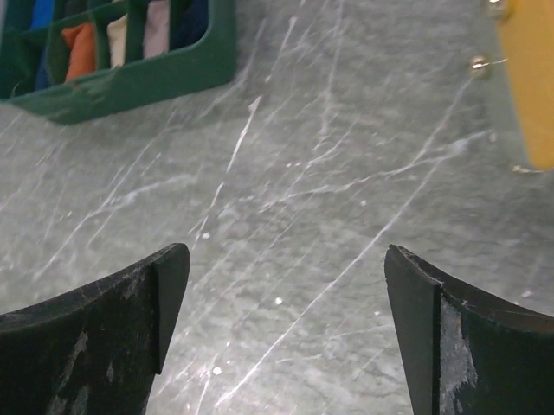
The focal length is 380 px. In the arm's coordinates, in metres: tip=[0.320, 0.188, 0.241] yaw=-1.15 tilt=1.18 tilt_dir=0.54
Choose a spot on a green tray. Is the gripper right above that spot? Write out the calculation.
Green tray: at (196, 67)
Where the gripper would land: (364, 291)
Gap right in the picture ≈ -0.170 m
Gap up in the picture ≈ 0.247 m
Picture right, in the arm's axes = (cos(yaw), sin(yaw)) = (cos(-1.15), sin(-1.15)) = (0.408, -0.913)
Picture up, in the arm's axes = (-sin(yaw), cos(yaw)) = (0.913, 0.408)
Move = gap right × picture right + gap up × picture up = -0.170 × (0.408, -0.913) + 0.247 × (0.913, 0.408) = (0.156, 0.256) m
Target = tip + move = (0.320, 0.188) + (0.156, 0.256) = (0.476, 0.444) m
Distance to move = √(0.156² + 0.256²) = 0.300 m
Lined up (within 0.02 m)? 0.300 ≥ 0.02, so no
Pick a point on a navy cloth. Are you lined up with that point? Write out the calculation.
Navy cloth: at (193, 22)
Where the gripper would land: (364, 291)
Gap right in the picture ≈ -0.173 m
Gap up in the picture ≈ 0.302 m
Picture right, in the arm's axes = (cos(yaw), sin(yaw)) = (cos(-1.15), sin(-1.15)) = (0.408, -0.913)
Picture up, in the arm's axes = (-sin(yaw), cos(yaw)) = (0.913, 0.408)
Move = gap right × picture right + gap up × picture up = -0.173 × (0.408, -0.913) + 0.302 × (0.913, 0.408) = (0.205, 0.281) m
Target = tip + move = (0.320, 0.188) + (0.205, 0.281) = (0.525, 0.469) m
Distance to move = √(0.205² + 0.281²) = 0.348 m
Lined up (within 0.02 m)? 0.348 ≥ 0.02, so no
